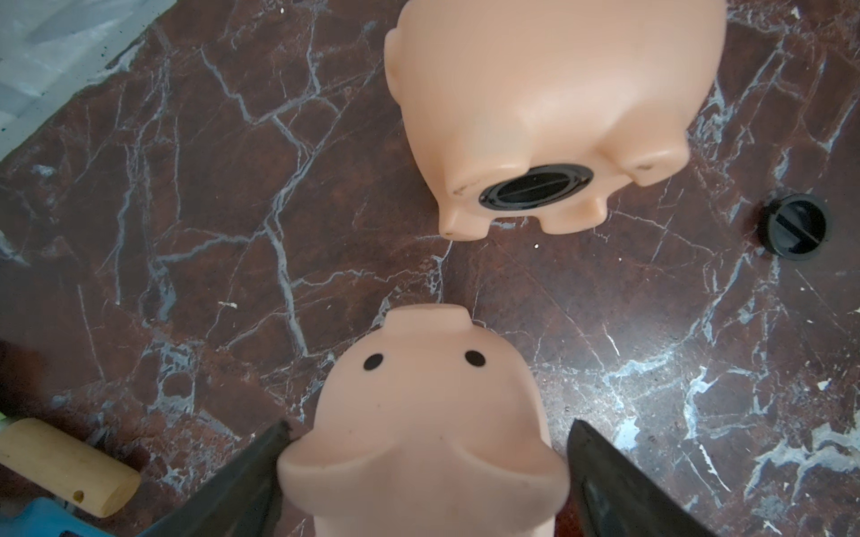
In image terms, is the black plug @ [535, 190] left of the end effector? nope
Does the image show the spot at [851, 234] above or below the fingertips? above
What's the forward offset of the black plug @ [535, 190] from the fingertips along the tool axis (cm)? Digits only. 6.4
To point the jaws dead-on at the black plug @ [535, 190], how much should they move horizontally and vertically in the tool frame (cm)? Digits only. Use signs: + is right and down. 4.5, -5.8
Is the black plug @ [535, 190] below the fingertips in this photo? nope
